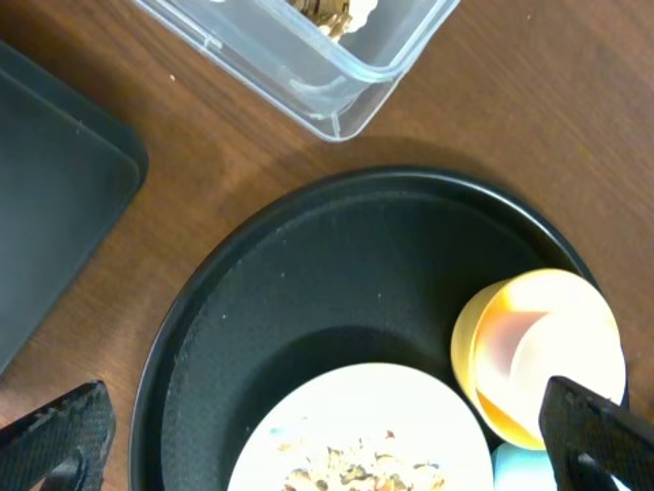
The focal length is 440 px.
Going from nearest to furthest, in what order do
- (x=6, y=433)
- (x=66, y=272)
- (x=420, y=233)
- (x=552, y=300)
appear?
(x=6, y=433) → (x=66, y=272) → (x=552, y=300) → (x=420, y=233)

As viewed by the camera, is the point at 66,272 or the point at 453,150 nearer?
the point at 66,272

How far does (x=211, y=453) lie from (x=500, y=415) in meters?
0.186

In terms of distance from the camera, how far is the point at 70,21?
10.80 inches

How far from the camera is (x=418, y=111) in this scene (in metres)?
0.333

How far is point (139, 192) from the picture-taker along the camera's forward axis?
28.1 centimetres

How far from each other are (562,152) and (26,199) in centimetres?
39.2

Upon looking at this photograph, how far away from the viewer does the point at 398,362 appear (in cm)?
31.8

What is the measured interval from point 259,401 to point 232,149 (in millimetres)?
168

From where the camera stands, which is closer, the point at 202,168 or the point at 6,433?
the point at 6,433

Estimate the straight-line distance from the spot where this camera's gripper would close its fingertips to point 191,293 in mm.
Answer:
195

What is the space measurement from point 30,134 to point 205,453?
22.4cm

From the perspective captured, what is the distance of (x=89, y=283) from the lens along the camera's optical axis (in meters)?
0.272

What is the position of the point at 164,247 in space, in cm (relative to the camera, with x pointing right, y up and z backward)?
(-10.4, -0.1, -28.3)

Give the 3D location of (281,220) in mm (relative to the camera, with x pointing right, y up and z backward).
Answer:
(-30, 17, -293)

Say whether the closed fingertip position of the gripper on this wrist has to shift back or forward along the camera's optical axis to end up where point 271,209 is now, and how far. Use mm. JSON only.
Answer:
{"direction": "forward", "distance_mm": 190}

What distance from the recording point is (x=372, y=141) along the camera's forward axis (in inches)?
12.70

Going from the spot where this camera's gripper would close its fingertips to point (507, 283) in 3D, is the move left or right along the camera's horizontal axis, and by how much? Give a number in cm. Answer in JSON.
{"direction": "right", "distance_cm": 11.7}

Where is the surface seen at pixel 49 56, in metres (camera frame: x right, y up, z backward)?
(-0.170, 0.116, -0.271)

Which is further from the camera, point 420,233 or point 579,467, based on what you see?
point 420,233

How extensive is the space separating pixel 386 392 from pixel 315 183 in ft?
0.492

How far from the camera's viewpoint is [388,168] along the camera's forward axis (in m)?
0.306

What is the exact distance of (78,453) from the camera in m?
0.083

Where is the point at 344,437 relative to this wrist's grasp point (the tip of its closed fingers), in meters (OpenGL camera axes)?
(0.012, -0.095, -0.203)

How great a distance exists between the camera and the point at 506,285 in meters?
0.286

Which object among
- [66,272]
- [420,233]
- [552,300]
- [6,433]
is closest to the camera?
[6,433]
